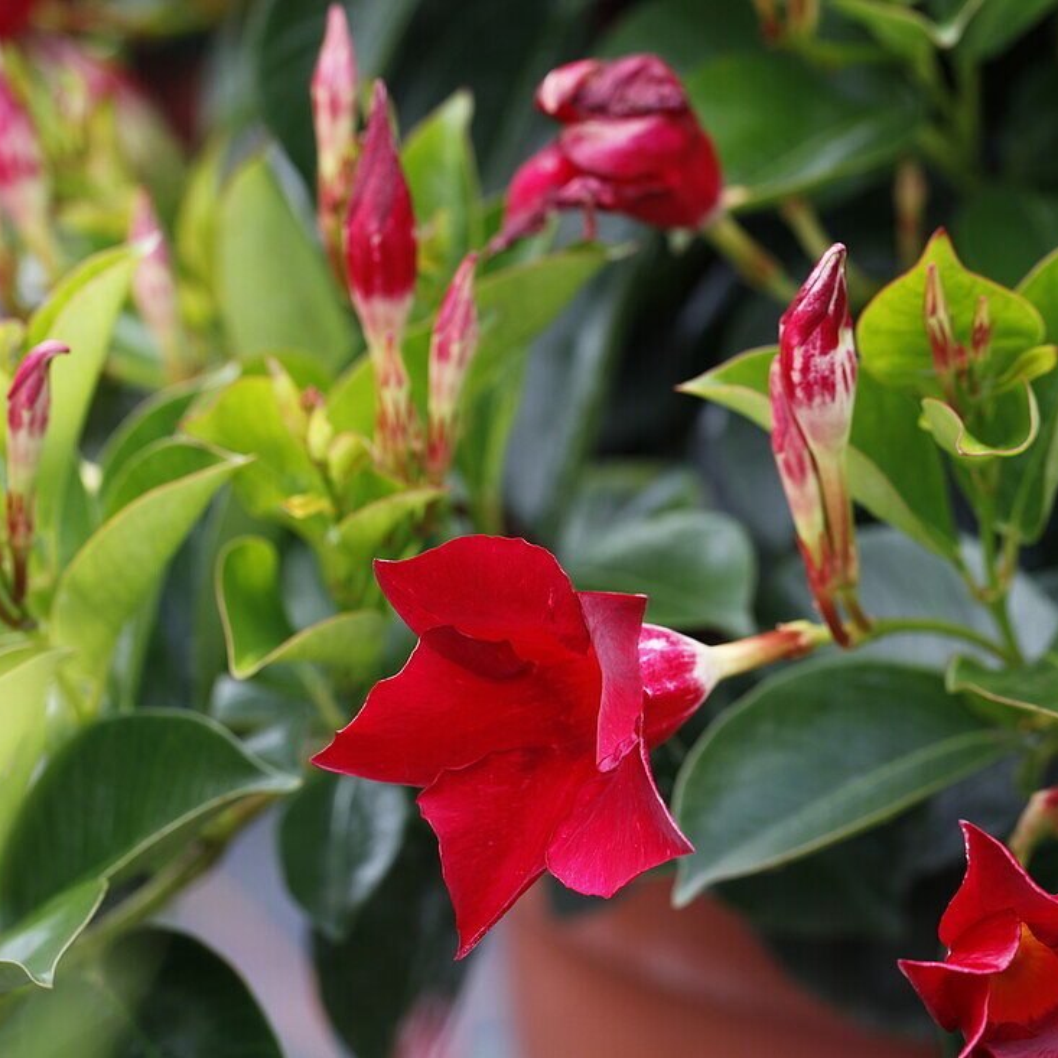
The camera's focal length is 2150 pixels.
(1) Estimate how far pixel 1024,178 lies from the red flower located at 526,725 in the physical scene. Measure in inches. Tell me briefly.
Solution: About 9.0 in apart.
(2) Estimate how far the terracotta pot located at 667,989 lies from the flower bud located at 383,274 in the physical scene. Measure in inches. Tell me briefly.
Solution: About 10.3 in apart.
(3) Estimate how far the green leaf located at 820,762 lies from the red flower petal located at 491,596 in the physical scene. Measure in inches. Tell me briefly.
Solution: About 4.4 in apart.
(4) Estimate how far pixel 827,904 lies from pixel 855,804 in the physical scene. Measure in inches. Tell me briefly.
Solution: About 2.9 in apart.
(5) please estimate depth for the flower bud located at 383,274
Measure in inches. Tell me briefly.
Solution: Around 16.0 in.
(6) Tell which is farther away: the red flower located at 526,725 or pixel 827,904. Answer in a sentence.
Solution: I think pixel 827,904.
